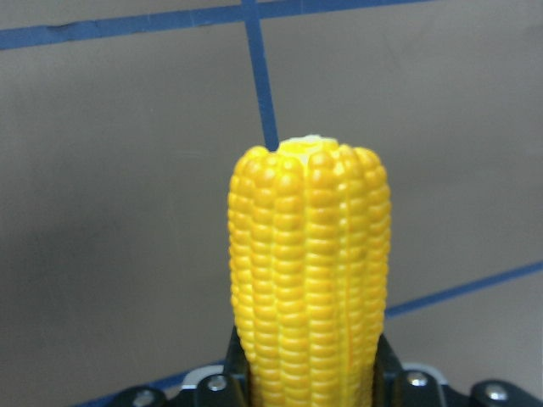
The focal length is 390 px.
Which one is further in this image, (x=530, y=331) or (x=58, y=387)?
(x=530, y=331)

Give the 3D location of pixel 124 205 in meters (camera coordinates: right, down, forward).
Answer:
(-0.096, 0.002, 0.249)

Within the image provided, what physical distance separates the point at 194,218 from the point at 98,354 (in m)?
0.112

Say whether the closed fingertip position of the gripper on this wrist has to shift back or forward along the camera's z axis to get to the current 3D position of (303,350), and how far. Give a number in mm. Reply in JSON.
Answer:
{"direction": "back", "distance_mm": 41}

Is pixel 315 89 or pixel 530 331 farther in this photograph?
pixel 530 331

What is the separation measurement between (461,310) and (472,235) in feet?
0.223

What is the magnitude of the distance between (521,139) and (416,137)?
99mm

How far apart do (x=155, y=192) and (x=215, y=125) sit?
5.8 centimetres

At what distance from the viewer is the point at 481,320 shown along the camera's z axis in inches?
13.70

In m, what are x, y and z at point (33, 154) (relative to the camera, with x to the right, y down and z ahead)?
(-0.142, -0.028, 0.230)

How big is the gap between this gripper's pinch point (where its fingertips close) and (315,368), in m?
0.040

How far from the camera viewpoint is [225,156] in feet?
0.853

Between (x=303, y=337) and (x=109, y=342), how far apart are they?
7.70 inches

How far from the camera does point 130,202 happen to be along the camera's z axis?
9.83 inches

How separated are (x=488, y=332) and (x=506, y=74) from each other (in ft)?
0.733

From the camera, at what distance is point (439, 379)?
0.377 feet

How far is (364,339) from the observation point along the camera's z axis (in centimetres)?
12.4

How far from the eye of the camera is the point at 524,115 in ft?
1.041

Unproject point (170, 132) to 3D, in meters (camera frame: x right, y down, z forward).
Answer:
(-0.066, -0.044, 0.248)

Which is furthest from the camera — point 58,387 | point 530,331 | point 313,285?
point 530,331

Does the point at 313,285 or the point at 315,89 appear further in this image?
the point at 315,89

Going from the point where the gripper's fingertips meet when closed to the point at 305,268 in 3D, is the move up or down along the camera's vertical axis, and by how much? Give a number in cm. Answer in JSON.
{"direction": "up", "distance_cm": 3.9}

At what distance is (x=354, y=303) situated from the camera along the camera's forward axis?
11.9 cm

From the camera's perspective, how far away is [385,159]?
29.2 centimetres

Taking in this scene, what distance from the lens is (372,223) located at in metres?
0.115

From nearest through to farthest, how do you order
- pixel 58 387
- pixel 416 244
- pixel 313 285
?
pixel 313 285
pixel 58 387
pixel 416 244

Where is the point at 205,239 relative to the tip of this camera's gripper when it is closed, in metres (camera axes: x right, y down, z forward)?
(-0.059, -0.033, 0.107)
